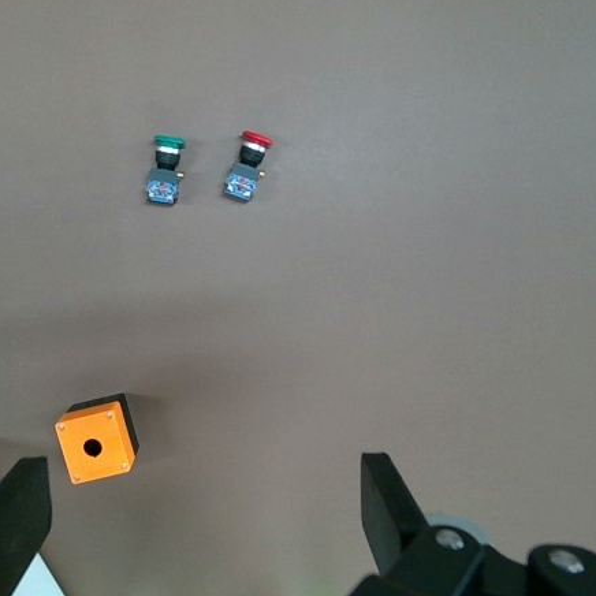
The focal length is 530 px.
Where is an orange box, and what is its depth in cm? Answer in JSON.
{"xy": [96, 434], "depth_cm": 62.2}
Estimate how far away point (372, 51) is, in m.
0.633
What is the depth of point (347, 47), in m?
0.632
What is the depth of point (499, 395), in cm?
67.8
